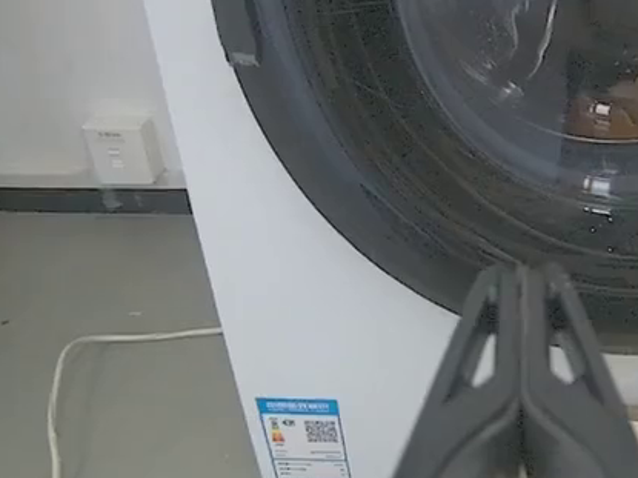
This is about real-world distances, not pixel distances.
The straight-line distance between the spot at pixel column 132, row 400 and the spot at pixel column 3, row 171 is 59 centimetres.
In this image, the depth of the spot at pixel column 595, row 197 is roughly 49 centimetres.
The estimated distance from the spot at pixel column 626, row 286 to the spot at pixel column 329, row 349 is 24 centimetres.
The depth of the spot at pixel column 3, row 171 is 135 centimetres.
Straight-line distance, the spot at pixel column 243, row 137 to the spot at pixel column 226, row 257: 10 centimetres.
